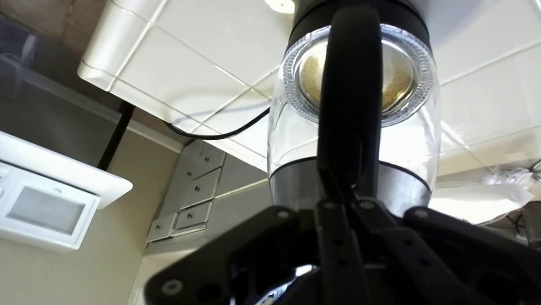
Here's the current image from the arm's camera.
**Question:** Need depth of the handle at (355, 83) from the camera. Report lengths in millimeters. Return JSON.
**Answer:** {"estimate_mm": 189}

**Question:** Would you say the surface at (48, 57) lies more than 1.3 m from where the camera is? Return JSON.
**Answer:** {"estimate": true}

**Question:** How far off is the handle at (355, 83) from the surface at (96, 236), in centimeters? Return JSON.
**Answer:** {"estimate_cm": 231.1}

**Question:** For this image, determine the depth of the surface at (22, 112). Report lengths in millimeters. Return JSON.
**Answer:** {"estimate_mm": 2065}

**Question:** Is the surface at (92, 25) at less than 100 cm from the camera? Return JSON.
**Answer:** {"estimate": false}

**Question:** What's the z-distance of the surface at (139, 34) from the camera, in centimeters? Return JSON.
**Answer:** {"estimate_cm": 41.8}

